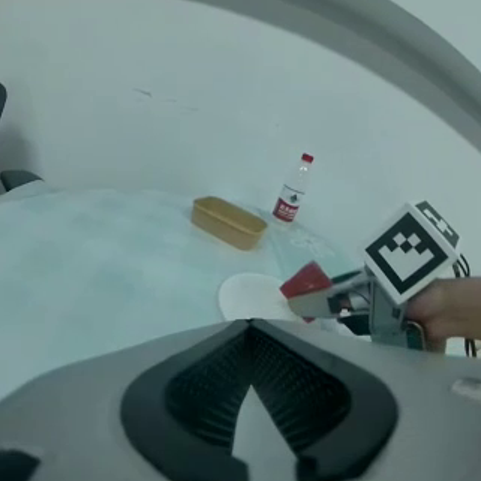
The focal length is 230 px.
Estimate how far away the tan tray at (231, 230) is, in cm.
47.9
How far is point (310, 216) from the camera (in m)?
0.79
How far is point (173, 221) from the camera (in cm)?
46.8
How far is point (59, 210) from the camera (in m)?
0.33
